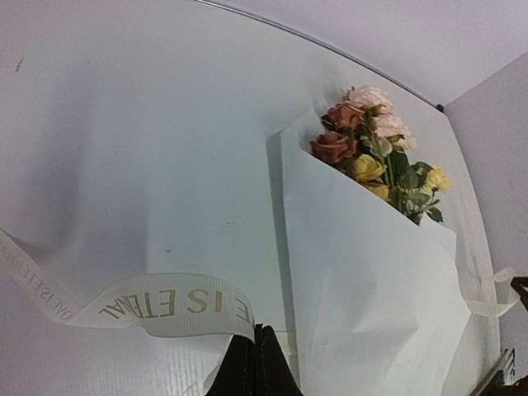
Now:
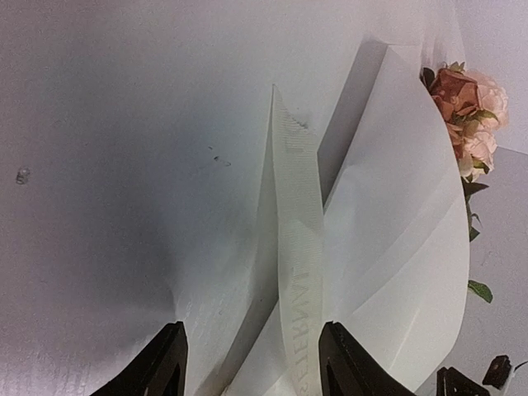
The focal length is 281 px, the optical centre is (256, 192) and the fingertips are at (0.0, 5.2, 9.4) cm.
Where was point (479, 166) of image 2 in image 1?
[398, 138]
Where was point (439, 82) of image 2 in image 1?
[331, 118]
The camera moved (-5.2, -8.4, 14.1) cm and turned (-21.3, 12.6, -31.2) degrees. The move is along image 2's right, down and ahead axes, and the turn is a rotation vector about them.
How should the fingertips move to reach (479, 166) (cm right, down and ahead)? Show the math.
In image 1: (398, 138)
Lens distortion: too large to triangulate
Depth by eye ≈ 21.7 cm
Right of the camera ≈ 22.0 cm
Down from the camera ≈ -2.6 cm
From the fingertips = (right, down, depth) − fingertips = (22.0, -2.6, 21.7) − (0.0, 5.2, 9.4) = (22.0, -7.8, 12.3) cm
Between the fingers? no
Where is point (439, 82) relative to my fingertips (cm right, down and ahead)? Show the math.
In image 1: (331, 118)
Lens distortion: too large to triangulate
Depth by eye ≈ 18.8 cm
Right of the camera ≈ 15.2 cm
Down from the camera ≈ -9.2 cm
From the fingertips = (right, down, depth) − fingertips = (15.2, -9.2, 18.8) − (0.0, 5.2, 9.4) = (15.2, -14.4, 9.4) cm
Between the fingers? no
